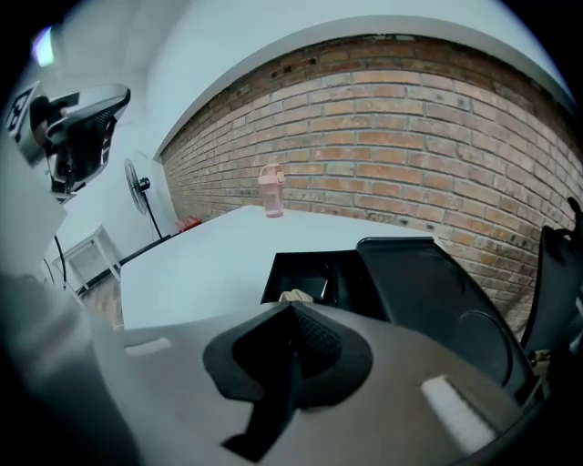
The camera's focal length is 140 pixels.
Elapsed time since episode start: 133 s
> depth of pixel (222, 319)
6 centimeters
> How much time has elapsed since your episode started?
133 seconds have elapsed since the episode started.
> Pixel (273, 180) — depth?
45 centimeters
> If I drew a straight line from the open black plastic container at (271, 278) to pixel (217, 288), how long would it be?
14 centimeters
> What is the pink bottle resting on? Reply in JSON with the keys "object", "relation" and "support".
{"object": "pink bottle", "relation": "on", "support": "white table"}
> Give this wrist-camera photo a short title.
Gripper over a workspace by a brick wall
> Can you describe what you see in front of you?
I see a white table with an open black case and a pink bottle on it, a brick wall behind, a standing fan to the left, and a dark gripper in the foreground.
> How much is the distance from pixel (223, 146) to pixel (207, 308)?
97 centimeters
